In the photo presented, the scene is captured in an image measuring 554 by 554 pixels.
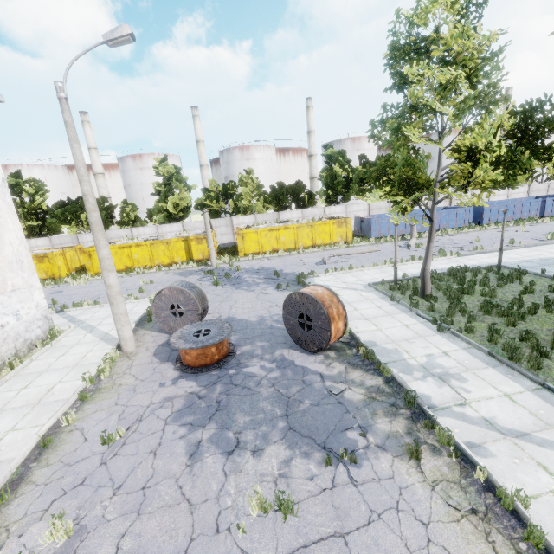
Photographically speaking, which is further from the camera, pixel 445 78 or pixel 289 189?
pixel 289 189

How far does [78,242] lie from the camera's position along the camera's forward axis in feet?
104

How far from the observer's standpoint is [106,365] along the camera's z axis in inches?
358

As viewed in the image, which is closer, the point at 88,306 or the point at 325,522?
the point at 325,522

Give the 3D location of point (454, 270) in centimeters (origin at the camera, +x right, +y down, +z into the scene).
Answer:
(977, -36, 1522)

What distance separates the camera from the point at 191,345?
28.1 feet

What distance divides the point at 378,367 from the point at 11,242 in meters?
14.6

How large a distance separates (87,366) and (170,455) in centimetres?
596

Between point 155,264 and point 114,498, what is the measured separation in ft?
77.5

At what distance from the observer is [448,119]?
9.75 m

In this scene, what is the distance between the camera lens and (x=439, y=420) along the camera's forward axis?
5.81 meters

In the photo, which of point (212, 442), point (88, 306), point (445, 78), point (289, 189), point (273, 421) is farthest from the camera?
point (289, 189)

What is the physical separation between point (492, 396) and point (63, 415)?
10.8 metres

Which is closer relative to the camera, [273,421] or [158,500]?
[158,500]

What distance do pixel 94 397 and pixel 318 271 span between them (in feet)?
47.2

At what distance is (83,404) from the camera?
7727 mm

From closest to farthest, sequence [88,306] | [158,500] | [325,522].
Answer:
[325,522] → [158,500] → [88,306]

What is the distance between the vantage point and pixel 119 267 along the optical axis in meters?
26.0

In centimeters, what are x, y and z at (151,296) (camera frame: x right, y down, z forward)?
(-756, 118, 1673)

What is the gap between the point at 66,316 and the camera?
1532 centimetres

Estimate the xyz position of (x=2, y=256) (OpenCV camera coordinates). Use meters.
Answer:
(-10.60, -0.78, 10.68)

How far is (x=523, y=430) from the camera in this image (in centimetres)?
553

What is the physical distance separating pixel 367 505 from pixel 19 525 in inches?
233
